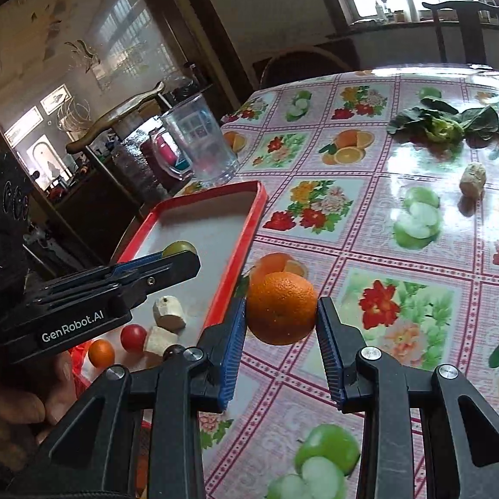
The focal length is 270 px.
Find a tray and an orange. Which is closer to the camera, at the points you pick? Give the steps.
Tray: at (218, 219), depth ≈ 35.6 cm
Orange: at (280, 305), depth ≈ 11.1 cm
Compare the depths: 11.1 < 35.6
Answer: orange
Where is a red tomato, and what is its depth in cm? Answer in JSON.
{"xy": [134, 334], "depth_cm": 23.0}
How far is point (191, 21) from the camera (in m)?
1.263
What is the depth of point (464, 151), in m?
0.266
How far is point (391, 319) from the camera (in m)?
0.180
